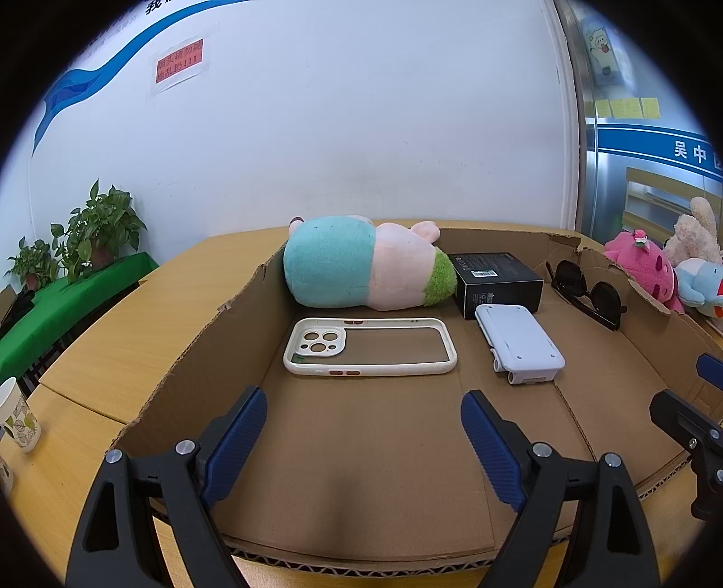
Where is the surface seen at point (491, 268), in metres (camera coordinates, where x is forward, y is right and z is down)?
(0.305, 0.154, -0.053)

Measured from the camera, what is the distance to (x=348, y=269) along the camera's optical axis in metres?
0.269

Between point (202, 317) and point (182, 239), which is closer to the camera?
point (202, 317)

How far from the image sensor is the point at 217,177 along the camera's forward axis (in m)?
0.768

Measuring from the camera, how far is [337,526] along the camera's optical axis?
0.391 feet

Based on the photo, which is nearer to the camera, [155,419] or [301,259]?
[155,419]

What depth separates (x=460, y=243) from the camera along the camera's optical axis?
355mm

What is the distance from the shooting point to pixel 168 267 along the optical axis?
57.8 cm

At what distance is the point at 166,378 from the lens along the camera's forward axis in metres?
0.115

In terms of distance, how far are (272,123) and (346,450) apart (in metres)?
0.902

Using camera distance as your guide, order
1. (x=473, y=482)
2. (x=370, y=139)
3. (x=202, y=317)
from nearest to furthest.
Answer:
(x=473, y=482) → (x=202, y=317) → (x=370, y=139)

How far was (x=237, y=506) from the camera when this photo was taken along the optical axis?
0.125m

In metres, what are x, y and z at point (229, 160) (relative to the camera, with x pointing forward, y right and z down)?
(0.742, -0.441, -0.504)

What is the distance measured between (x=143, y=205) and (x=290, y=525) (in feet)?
3.968

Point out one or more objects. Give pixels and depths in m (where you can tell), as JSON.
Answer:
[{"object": "paper cup", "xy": [16, 419]}, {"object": "shallow cardboard tray", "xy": [190, 362], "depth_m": 0.136}, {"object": "cream phone case", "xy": [368, 346], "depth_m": 0.258}, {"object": "black box", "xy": [497, 282], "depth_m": 0.273}]

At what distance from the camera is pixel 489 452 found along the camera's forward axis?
7.6 centimetres

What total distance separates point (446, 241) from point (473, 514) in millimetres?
321

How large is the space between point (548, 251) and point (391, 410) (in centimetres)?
34.5
